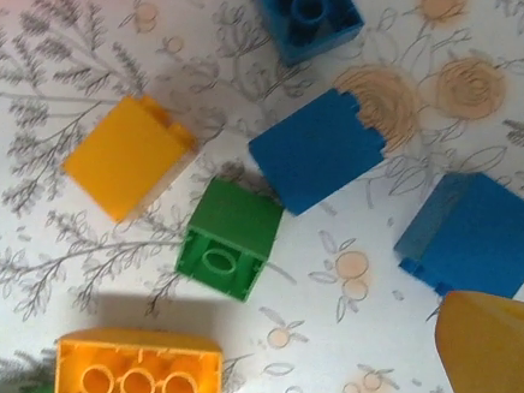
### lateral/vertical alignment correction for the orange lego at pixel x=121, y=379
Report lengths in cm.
Left: 3.0 centimeters and down: 8.5 centimeters

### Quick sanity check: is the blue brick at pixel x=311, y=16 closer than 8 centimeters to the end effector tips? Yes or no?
No

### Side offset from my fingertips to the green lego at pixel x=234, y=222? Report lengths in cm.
Right: 1.3 centimeters

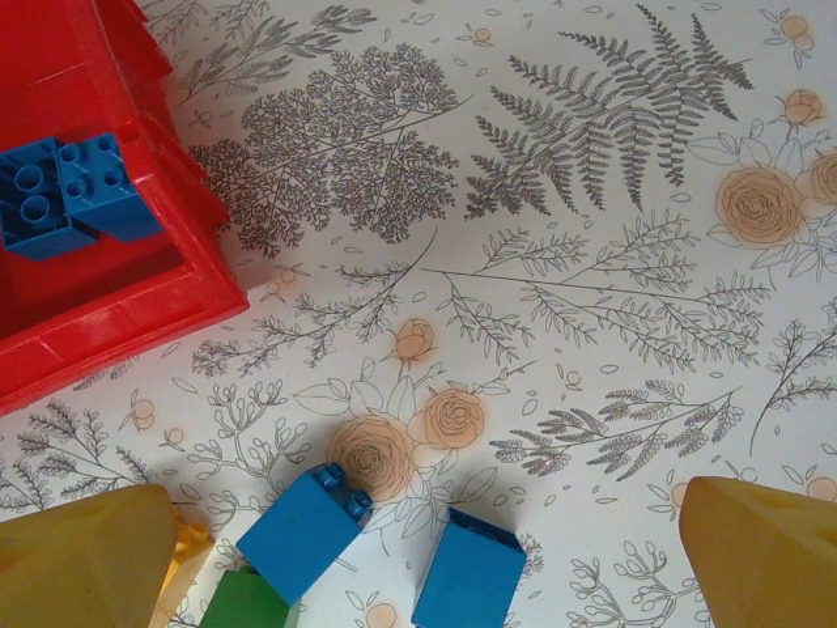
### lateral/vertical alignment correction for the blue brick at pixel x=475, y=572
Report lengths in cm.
Right: 1.9 centimeters and down: 9.3 centimeters

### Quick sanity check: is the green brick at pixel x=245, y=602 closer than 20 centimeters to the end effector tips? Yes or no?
Yes

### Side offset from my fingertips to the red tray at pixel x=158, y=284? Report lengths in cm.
Left: 10.4 centimeters

